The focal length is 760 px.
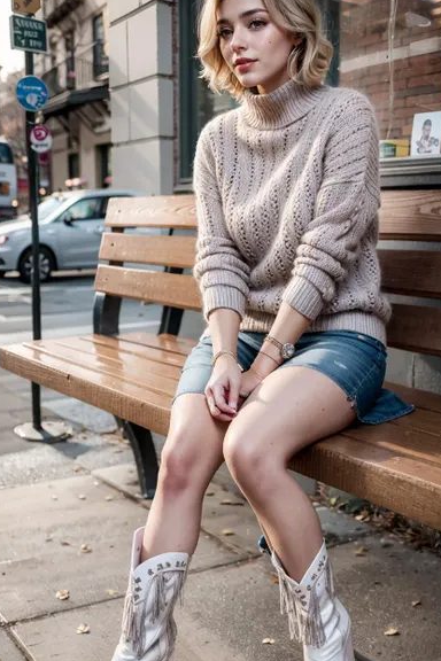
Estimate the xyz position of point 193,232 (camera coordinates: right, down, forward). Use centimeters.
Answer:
(-16, -58, 450)

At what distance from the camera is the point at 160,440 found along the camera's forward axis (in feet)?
14.9

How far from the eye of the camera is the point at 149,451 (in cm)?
359

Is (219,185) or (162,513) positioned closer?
(162,513)

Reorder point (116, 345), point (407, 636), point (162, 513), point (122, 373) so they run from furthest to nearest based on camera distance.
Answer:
point (116, 345)
point (122, 373)
point (407, 636)
point (162, 513)

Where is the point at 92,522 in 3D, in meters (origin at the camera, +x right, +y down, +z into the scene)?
(-0.56, 0.84, 3.29)

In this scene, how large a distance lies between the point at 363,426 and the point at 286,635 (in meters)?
0.76

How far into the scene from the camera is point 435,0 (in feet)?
11.6

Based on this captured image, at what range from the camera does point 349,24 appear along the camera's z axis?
4060 mm

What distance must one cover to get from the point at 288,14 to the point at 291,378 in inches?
45.2

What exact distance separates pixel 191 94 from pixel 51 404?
2.36 m

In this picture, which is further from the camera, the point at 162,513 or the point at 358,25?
the point at 358,25

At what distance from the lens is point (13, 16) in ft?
14.9

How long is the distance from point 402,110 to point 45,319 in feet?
20.7

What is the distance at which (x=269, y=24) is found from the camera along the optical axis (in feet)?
7.85

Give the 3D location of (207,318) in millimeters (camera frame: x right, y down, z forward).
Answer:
(-44, -40, 2528)

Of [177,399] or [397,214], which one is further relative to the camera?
[397,214]

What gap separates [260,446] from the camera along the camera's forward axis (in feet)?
6.34

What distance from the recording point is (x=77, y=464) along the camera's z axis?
4.04 metres

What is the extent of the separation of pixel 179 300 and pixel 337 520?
1228 millimetres

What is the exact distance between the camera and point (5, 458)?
4.11 m

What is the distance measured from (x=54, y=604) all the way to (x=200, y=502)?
2.95ft

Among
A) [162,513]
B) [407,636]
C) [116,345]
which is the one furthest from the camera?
[116,345]
